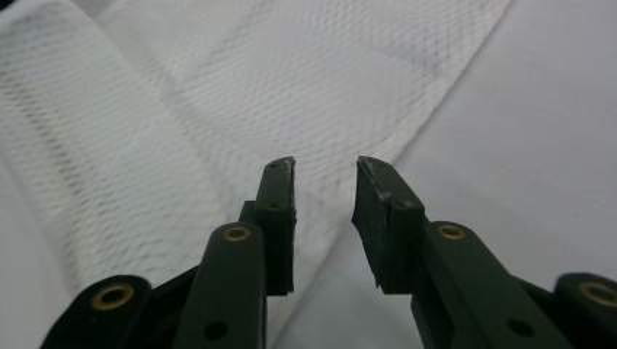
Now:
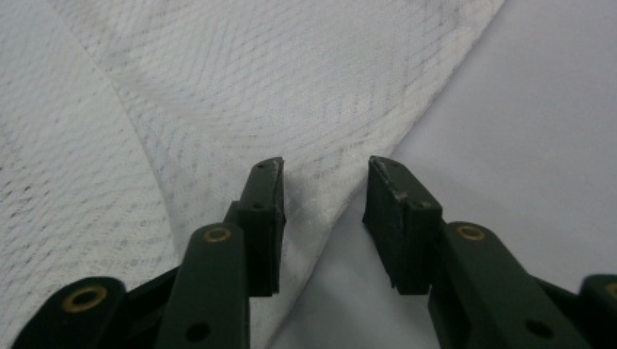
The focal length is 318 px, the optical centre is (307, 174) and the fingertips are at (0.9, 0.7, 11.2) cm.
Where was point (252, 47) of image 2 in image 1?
[280, 90]
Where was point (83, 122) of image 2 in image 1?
[150, 143]
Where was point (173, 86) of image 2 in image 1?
[218, 117]
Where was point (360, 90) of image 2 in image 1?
[364, 123]
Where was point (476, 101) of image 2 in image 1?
[452, 132]
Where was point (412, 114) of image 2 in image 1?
[404, 140]
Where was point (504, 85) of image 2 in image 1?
[472, 120]
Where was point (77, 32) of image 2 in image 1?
[142, 77]
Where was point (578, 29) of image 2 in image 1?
[526, 80]
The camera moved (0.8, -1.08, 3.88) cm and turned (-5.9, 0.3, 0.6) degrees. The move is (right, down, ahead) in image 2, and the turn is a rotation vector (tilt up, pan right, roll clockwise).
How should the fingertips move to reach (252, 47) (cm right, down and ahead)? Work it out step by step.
Same point in image 1: (280, 90)
Lens distortion: small
With the camera's turn undone = (280, 90) rotated by (5.9, -0.3, -0.6) degrees = (276, 54)
Disparity in x = 276 - 252 = 24 px
Pixels from centre = 276 - 307 = -31 px
Depth = (focal length * move right - pixels from centre * move ahead) / disparity = (318 * 0.8 - (-31) * 3.88) / 24 = (254.4 - (-120.28)) / 24 = 374.68 / 24 = 15.6 cm
Right of the camera = (x - centre x) * depth / focal length = (252 - 307) * 15.6 / 318 = -2.7 cm
Down from the camera = (y - centre y) * depth / focal length = (47 - 174) * 15.6 / 318 = -6.2 cm
Offset = (right, down, depth) - fingertips = (-2.7, -6.2, 15.6) - (0.9, 0.7, 11.2) = (-3.6, -6.9, 4.4) cm
Between the fingers? no
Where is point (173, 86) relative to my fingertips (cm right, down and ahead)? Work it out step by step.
Same point in image 1: (218, 117)
Lens distortion: small
With the camera's turn undone = (218, 117) rotated by (5.9, -0.3, -0.6) degrees = (213, 83)
Disparity in x = 213 - 173 = 40 px
Pixels from centre = 213 - 307 = -94 px
Depth = (focal length * move right - pixels from centre * move ahead) / disparity = (318 * 0.8 - (-94) * 3.88) / 40 = (254.4 - (-364.72)) / 40 = 619.12 / 40 = 15.5 cm
Right of the camera = (x - centre x) * depth / focal length = (173 - 307) * 15.5 / 318 = -6.5 cm
Down from the camera = (y - centre y) * depth / focal length = (86 - 174) * 15.5 / 318 = -4.3 cm
Offset = (right, down, depth) - fingertips = (-6.5, -4.3, 15.5) - (0.9, 0.7, 11.2) = (-7.4, -5.0, 4.3) cm
Between the fingers? no
